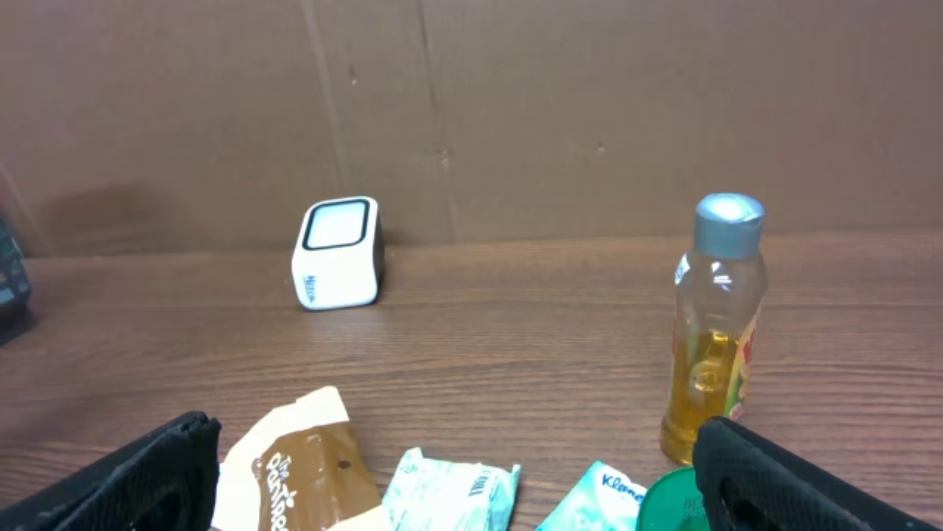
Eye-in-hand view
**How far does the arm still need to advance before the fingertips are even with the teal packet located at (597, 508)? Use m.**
approximately 0.100 m

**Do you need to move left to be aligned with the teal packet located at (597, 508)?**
no

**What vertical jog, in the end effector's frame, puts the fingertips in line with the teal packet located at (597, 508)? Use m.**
0.146 m down

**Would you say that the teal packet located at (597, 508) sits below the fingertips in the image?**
yes

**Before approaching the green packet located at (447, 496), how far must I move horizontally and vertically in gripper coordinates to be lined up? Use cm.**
1.2 cm to the left, then 16.1 cm down

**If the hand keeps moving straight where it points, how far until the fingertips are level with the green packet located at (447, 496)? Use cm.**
approximately 12.0 cm

